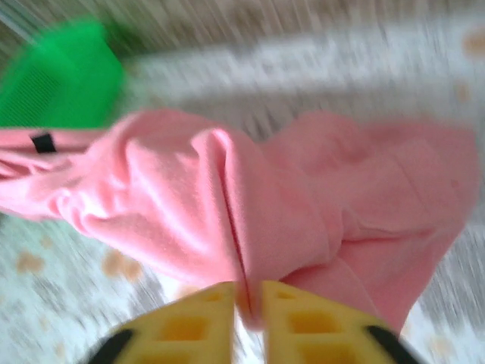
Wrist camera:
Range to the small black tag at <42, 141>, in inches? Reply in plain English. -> The distance between the lens and the small black tag at <42, 141> is 11 in.
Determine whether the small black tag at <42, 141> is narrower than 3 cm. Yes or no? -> Yes.
